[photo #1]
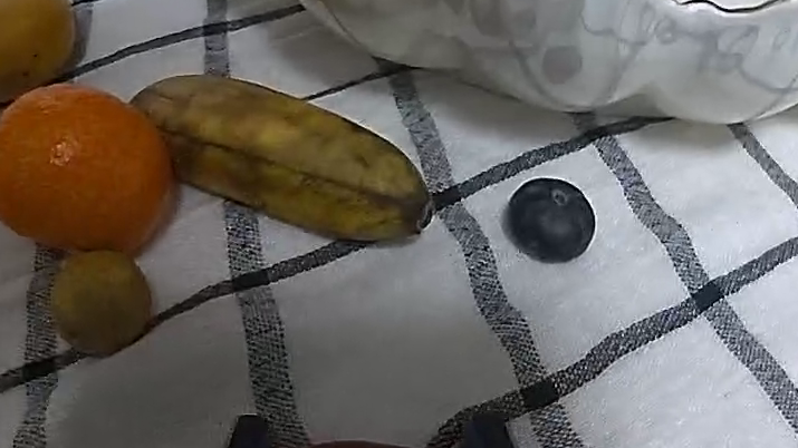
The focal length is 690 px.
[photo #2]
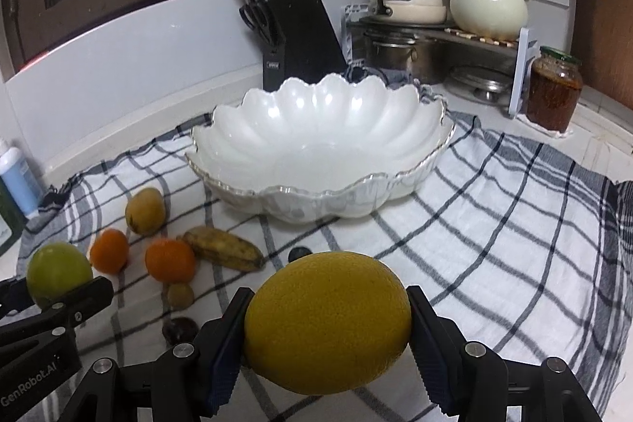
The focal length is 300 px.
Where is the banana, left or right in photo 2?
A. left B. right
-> A
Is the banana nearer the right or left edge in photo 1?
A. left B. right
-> A
